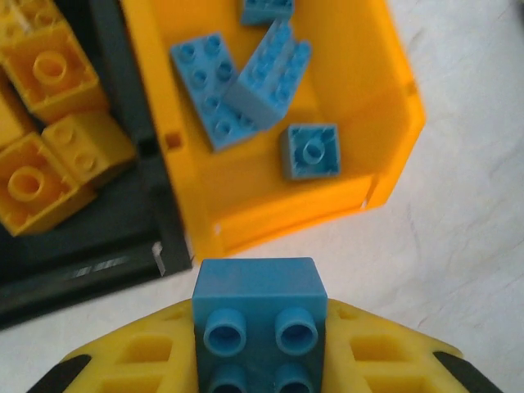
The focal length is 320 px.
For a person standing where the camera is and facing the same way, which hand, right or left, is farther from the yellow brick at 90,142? right
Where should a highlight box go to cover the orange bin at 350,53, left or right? right
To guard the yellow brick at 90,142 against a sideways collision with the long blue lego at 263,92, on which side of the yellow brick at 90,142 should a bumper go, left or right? right
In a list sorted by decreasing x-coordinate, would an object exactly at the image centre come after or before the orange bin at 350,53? after
